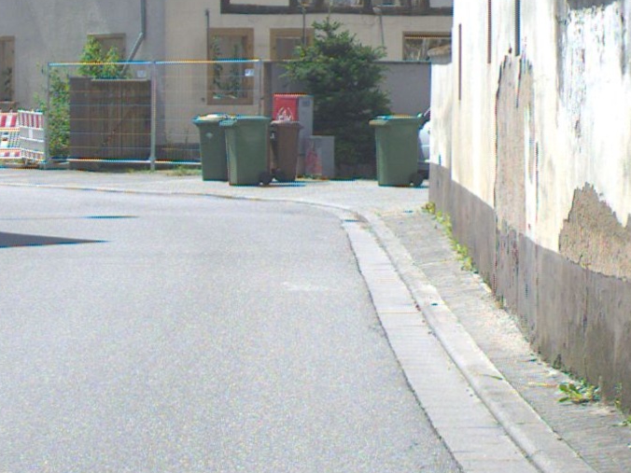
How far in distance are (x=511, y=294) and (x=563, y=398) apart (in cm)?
740

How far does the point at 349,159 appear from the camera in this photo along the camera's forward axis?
52.5 meters

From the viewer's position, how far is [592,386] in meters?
15.5

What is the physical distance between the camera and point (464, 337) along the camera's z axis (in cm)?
1987

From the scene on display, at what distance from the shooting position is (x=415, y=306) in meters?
22.6

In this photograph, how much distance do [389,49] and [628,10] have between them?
38.9 metres

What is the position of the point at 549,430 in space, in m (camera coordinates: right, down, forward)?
(1.04, 0.86, 14.32)

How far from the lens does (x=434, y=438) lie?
14260 millimetres

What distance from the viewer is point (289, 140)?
1978 inches

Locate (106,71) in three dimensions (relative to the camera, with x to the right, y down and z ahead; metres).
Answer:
(-3.87, -3.05, 59.23)

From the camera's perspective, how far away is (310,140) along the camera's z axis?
51555 millimetres

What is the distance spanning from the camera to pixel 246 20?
60667 millimetres

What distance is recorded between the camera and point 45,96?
211 ft

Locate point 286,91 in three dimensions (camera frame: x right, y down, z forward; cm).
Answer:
(-56, -276, 6127)

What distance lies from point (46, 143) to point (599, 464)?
5011 cm

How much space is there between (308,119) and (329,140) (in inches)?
58.1
